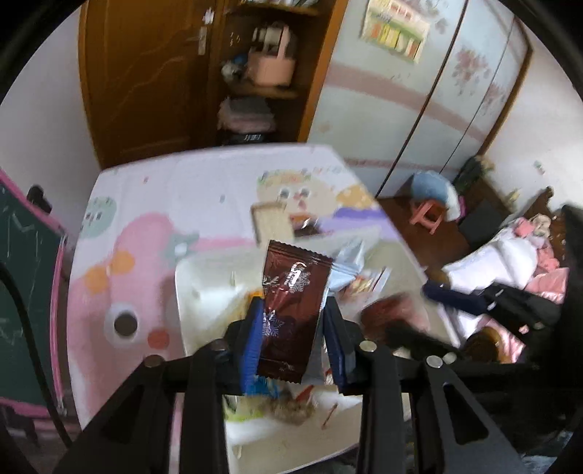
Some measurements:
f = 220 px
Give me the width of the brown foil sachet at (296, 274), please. 0.027 m
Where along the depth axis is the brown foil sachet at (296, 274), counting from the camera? 0.107 m
